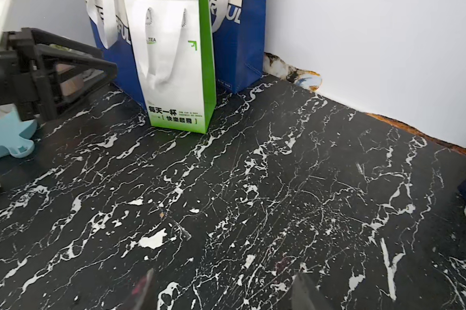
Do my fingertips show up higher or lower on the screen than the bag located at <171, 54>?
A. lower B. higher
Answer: A. lower
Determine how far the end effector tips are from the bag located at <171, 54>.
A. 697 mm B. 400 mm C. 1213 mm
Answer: B. 400 mm
